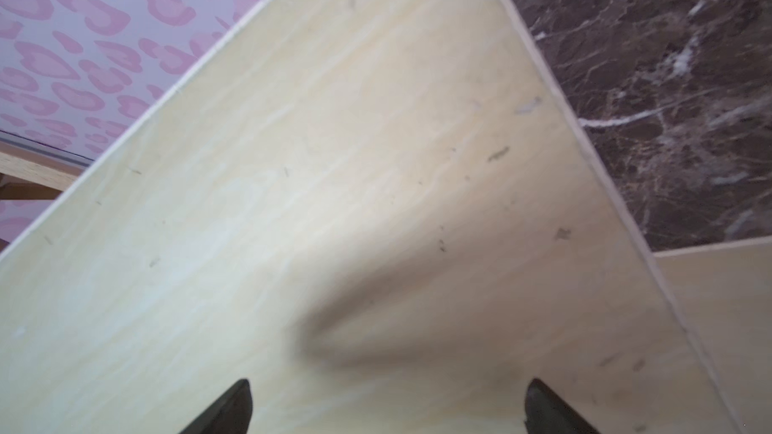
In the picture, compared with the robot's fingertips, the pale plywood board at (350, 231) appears higher.
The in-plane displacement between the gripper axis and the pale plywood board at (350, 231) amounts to 1.3 cm left and 3.5 cm up.
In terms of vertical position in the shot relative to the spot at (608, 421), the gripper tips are further up.
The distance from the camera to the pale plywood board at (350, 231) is 9.9 cm.
